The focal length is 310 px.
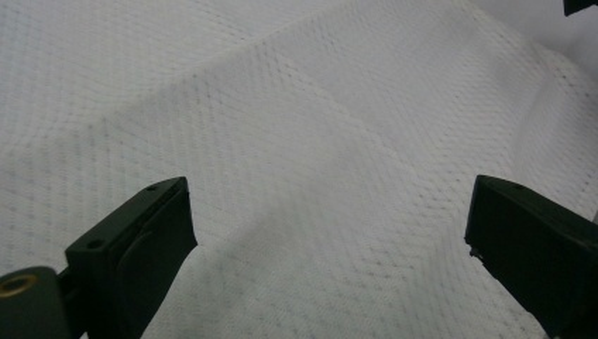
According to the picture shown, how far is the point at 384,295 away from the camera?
143 millimetres

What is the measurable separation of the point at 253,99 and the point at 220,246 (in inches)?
3.62

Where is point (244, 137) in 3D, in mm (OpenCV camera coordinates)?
(-31, -18, 174)

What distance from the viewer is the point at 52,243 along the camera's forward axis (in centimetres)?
13.1

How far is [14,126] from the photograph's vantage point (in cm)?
15.3

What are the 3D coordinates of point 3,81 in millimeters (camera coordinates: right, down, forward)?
(-160, -48, 164)

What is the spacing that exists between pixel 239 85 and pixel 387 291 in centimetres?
14.5

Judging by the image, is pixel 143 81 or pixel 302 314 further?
pixel 143 81

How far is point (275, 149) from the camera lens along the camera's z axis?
17.5cm

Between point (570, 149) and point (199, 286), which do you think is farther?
point (570, 149)

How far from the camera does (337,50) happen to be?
0.745 feet

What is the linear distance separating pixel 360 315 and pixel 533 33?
32.1 cm

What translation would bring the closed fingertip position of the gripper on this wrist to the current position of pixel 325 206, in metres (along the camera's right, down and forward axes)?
(0.004, 0.012, 0.049)

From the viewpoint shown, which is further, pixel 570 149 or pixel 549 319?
pixel 570 149

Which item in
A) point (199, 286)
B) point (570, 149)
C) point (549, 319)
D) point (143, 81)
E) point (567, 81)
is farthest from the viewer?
point (567, 81)

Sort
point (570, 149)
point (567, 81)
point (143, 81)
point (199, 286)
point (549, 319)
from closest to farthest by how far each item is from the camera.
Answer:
point (549, 319) → point (199, 286) → point (143, 81) → point (570, 149) → point (567, 81)

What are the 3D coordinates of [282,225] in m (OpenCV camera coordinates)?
(-0.009, 0.028, 0.154)

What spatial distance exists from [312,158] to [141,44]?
13.3 centimetres

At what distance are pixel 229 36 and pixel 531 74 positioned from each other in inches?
9.85

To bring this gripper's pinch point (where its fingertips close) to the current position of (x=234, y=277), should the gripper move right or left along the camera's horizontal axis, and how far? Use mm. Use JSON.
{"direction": "left", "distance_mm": 39}

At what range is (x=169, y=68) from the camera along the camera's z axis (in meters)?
0.189

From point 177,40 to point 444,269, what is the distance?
0.695 feet

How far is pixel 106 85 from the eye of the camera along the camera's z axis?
0.175m

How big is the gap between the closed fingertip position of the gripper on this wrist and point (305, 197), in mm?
51

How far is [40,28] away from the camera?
0.608ft

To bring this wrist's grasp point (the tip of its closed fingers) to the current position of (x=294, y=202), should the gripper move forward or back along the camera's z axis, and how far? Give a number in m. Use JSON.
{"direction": "forward", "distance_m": 0.047}

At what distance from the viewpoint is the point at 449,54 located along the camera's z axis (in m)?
0.249
